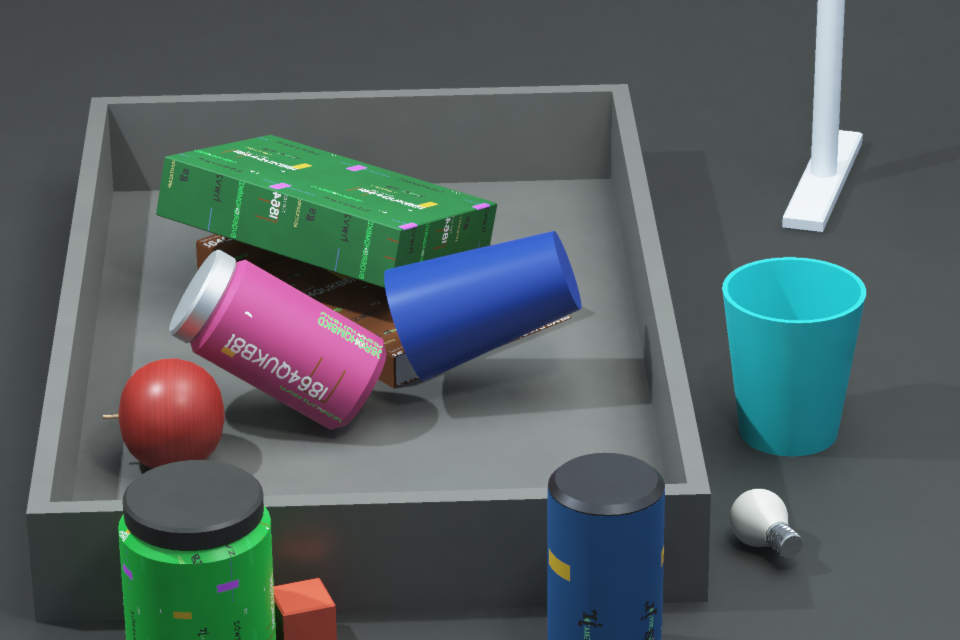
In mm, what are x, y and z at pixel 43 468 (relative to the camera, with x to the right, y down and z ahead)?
(-260, 89, 1955)

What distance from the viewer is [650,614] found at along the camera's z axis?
1.86 metres

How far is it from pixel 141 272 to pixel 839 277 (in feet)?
1.73

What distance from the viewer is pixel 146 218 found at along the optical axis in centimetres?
242.1

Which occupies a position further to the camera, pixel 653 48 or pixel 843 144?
pixel 653 48

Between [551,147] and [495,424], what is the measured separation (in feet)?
1.24

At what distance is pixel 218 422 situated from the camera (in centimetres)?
207.0

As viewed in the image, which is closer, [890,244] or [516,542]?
[516,542]

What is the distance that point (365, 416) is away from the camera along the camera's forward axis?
84.81 inches

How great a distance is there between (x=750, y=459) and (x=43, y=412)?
45.3cm

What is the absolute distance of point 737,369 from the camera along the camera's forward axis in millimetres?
2098

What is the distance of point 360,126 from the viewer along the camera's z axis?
8.025ft

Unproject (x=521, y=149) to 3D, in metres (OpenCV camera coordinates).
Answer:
(0.031, -0.128, 2.460)

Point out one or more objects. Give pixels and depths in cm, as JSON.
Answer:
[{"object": "bulb", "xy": [764, 522], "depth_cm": 198.7}]

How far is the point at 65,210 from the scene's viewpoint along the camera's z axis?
2.44 metres

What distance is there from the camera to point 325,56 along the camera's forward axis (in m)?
2.69

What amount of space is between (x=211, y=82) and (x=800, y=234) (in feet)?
1.75

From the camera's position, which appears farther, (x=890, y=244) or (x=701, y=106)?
(x=701, y=106)
